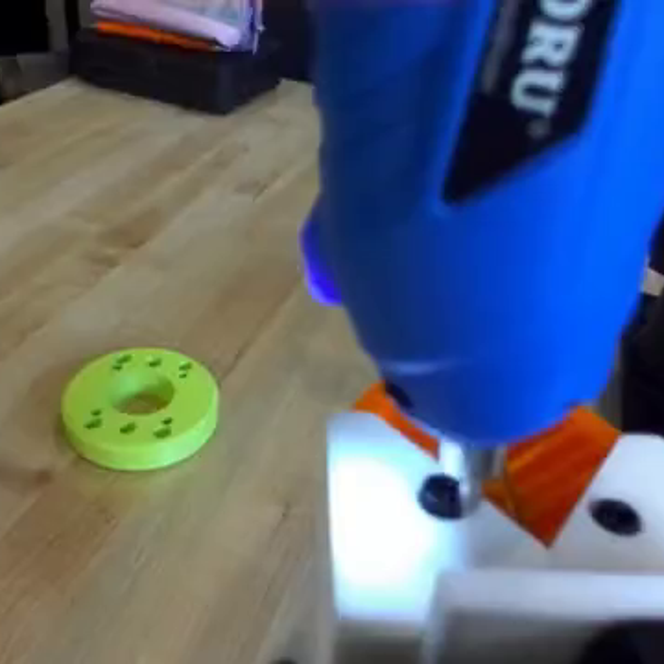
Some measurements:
width of the lime-green disc?
a: 146mm b: 412mm c: 246mm d: 87mm
Answer:
d
Can you tell how far the lime-green disc is from the camera?
a: 1605mm b: 643mm c: 1016mm d: 407mm
Answer:
d
